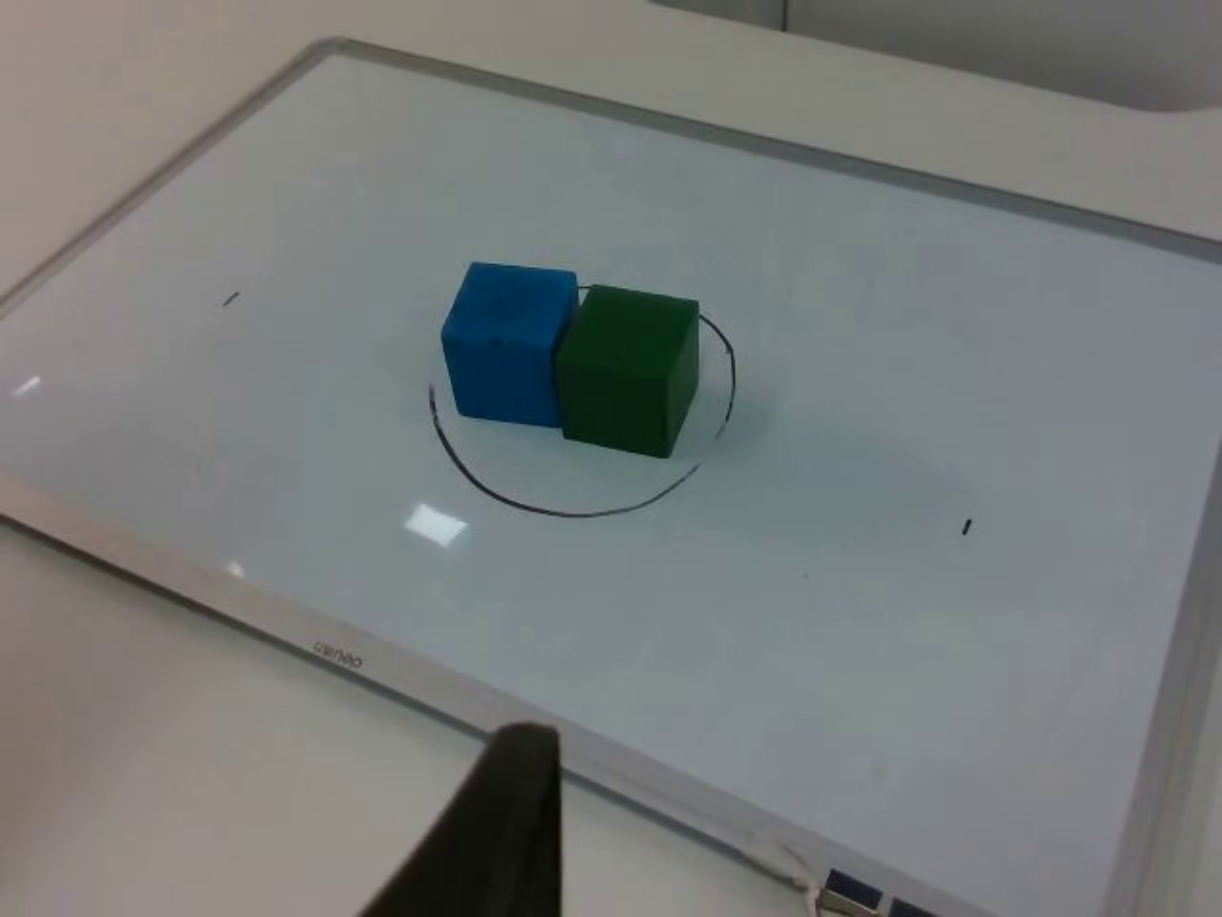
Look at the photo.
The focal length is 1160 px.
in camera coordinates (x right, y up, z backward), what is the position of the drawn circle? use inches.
(-1.3, 0.4, -19.8)
